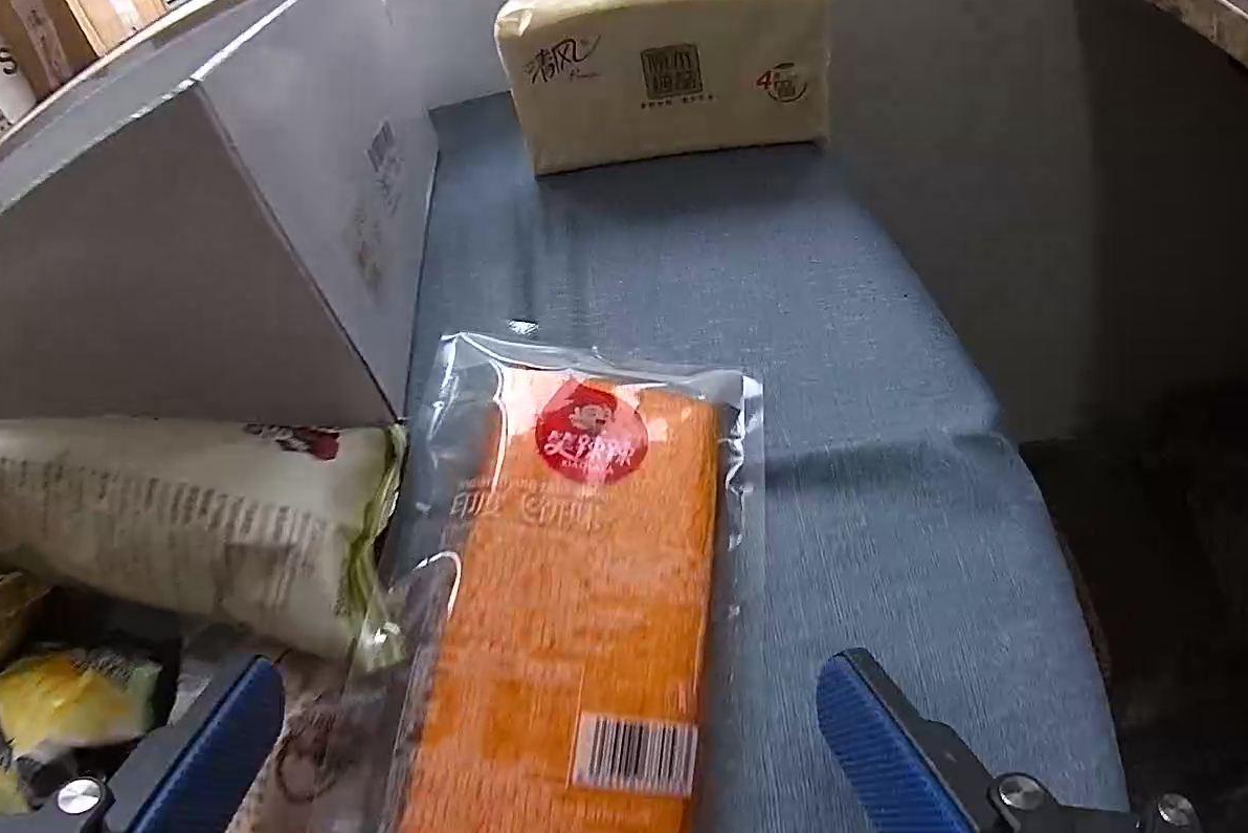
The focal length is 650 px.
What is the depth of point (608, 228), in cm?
23.0
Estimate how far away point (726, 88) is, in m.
0.221
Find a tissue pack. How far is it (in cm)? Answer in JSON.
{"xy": [634, 57], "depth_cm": 21.4}
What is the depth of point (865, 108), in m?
0.335
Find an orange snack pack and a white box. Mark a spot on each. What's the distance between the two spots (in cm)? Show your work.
Orange snack pack: at (553, 771), depth ≈ 11.0 cm
White box: at (203, 241), depth ≈ 12.8 cm
Offset in the image plane ≈ 13.6 cm
Depth offset = 12.8 − 11.0 = 1.8 cm
Distance = √(offset in the image plane² + depth offset²) = √(13.6² + 1.8²) = 13.7 cm
